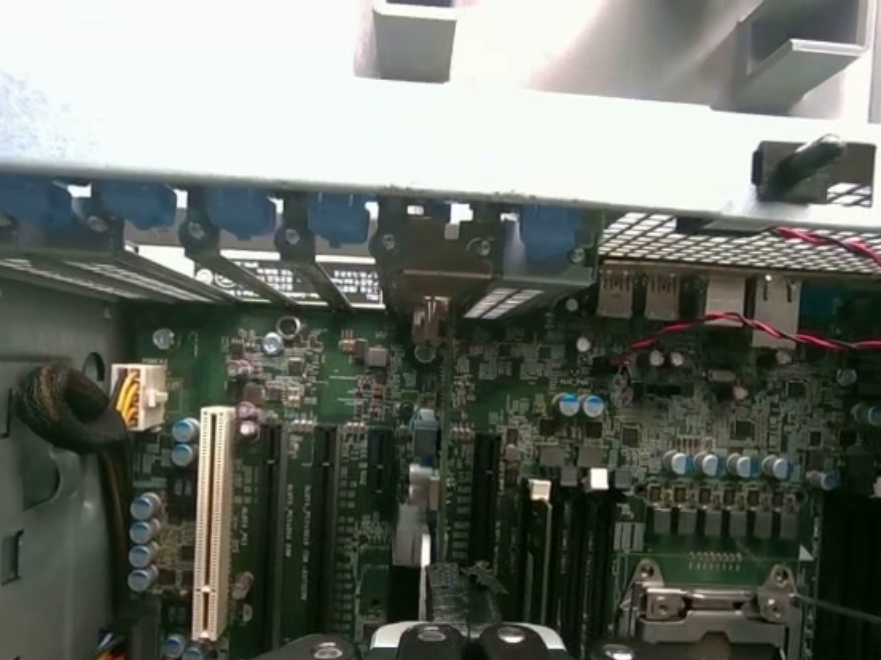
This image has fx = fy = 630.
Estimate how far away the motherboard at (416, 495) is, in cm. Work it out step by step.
True size ≈ 27.3 cm
Edge pixels: (135, 492), (822, 500)
Size in pixels = √((822 - 135)² + (500 - 492)²) = 687 px
Distance = focal length · true size / size in pixels = 630 · 27.3 / 687 = 25.0 cm
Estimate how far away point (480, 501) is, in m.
0.244
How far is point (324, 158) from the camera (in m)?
0.092
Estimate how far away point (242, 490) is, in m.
0.242
